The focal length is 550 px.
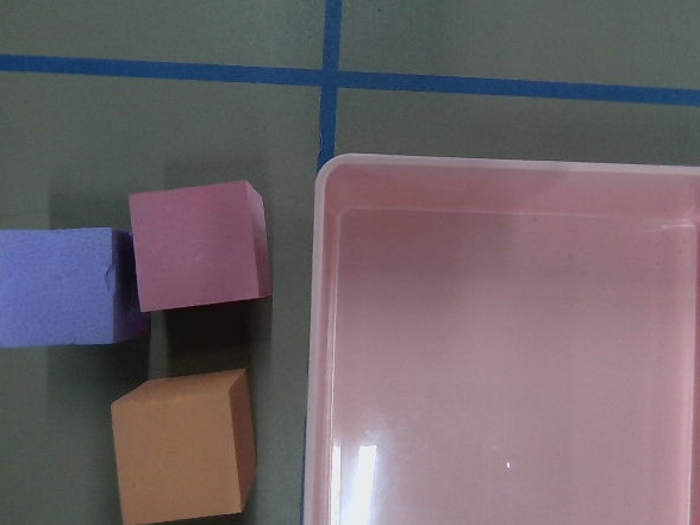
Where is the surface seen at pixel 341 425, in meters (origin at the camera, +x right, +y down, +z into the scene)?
(-0.005, 0.098, 0.332)

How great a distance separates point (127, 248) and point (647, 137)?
0.314m

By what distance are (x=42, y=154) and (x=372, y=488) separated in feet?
0.929

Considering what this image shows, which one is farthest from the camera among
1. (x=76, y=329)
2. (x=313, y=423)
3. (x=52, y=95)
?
(x=52, y=95)

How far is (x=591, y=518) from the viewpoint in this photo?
33.6 centimetres

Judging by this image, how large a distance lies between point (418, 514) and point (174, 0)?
345mm

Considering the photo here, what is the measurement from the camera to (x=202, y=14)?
333 millimetres

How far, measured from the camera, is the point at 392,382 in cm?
33.3

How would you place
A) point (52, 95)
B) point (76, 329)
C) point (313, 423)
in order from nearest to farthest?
point (313, 423) → point (76, 329) → point (52, 95)

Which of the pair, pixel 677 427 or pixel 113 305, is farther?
pixel 677 427

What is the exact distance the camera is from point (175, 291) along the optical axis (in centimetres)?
27.3

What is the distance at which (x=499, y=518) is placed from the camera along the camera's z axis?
0.334 metres

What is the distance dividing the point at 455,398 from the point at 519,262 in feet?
0.299

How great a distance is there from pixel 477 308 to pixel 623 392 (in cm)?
10.3

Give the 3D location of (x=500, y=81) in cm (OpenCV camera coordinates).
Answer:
(9.3, -11.1, 34.0)

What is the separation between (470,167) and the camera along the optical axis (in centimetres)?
23.7

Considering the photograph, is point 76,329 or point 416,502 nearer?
point 76,329

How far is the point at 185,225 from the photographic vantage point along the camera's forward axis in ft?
0.900

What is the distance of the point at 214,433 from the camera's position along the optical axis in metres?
0.274

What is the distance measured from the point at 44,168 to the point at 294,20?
0.576ft

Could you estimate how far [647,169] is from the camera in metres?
0.240

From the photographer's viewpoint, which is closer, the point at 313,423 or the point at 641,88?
the point at 313,423

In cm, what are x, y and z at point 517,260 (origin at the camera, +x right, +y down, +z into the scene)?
(10.2, -0.1, 33.7)
